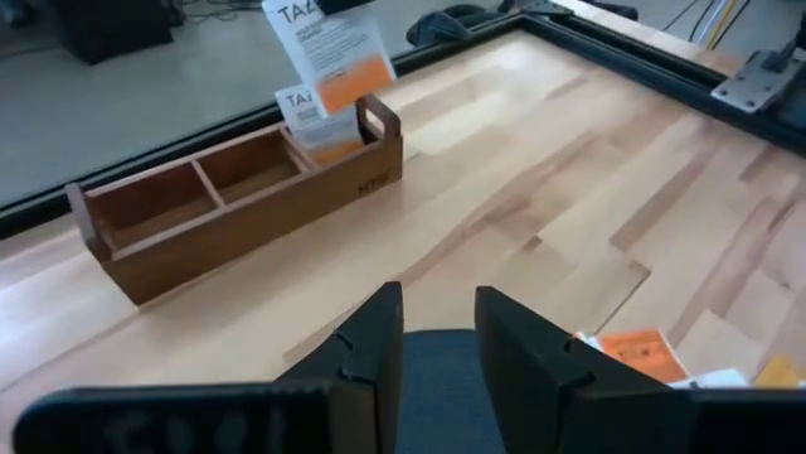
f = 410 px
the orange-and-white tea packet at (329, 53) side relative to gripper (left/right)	Left
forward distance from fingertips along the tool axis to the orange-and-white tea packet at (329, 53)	21.4 cm
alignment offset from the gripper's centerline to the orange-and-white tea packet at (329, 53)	Left by 6.5 cm, up by 7.5 cm
